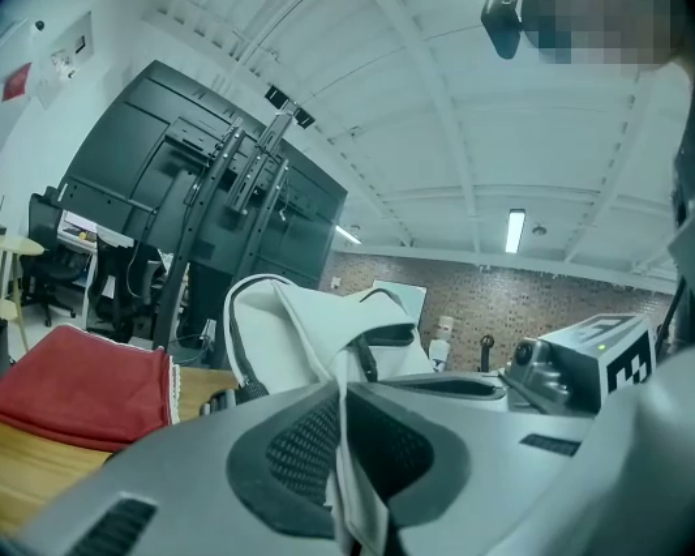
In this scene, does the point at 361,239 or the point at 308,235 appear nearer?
the point at 308,235

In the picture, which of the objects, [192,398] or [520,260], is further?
[520,260]

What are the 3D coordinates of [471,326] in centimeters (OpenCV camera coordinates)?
(236.5, 92.5, 334.5)

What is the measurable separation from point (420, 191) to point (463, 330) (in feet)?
8.76

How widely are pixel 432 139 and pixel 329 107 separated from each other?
3.847 feet

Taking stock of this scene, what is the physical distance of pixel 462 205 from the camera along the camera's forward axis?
2741 millimetres

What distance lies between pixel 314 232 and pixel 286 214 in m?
0.19

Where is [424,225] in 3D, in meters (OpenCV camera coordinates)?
(1.550, -1.069, 3.762)

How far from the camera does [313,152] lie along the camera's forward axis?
2.60 m

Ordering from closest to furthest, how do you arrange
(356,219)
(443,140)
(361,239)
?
(443,140) < (356,219) < (361,239)

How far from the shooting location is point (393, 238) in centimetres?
483.0

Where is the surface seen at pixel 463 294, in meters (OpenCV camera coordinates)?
(2.326, 0.320, 3.617)

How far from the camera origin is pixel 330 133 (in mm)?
2156

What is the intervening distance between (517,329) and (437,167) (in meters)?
3.06

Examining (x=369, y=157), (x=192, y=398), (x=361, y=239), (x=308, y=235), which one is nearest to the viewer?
(x=192, y=398)

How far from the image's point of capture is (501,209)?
96.70 inches

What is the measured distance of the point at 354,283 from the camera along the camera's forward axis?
5.29 meters

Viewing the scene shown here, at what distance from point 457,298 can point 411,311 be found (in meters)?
1.06

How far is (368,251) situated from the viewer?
5331mm

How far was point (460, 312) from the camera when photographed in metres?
3.54

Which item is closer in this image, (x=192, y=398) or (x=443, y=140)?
(x=192, y=398)

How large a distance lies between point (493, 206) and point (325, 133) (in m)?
2.60

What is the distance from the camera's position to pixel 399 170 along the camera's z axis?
249.4cm
